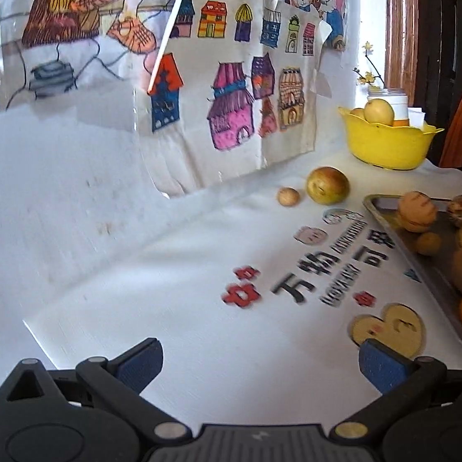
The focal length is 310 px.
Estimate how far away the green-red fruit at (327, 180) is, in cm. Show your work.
True size ≈ 5.1 cm
Edge pixels: (327, 166), (327, 205)
Apparent size = 205 - 166 = 39 px
Depth = focal length × true size / apparent size = 310 × 5.1 / 39 = 40.5 cm
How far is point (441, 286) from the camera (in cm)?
26.7
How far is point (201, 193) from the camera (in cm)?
36.3
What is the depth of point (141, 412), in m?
0.064
